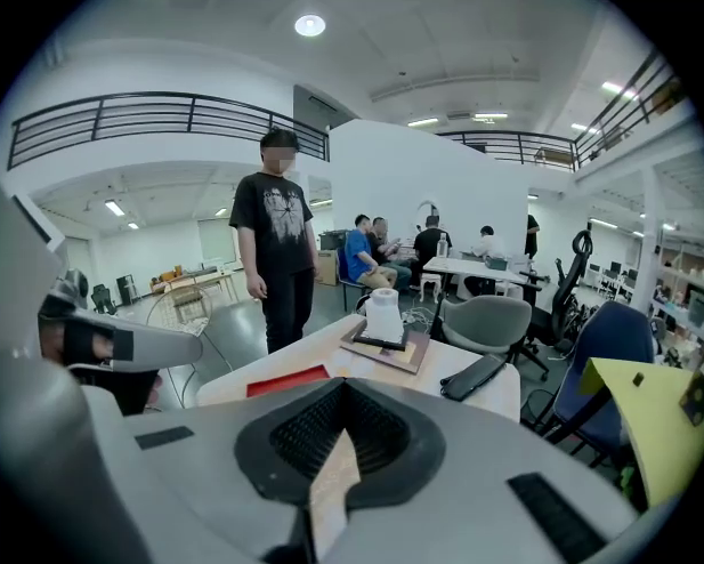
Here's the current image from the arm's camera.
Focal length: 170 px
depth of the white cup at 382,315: 0.45 meters
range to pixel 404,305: 2.24 meters
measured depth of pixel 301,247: 0.96 meters
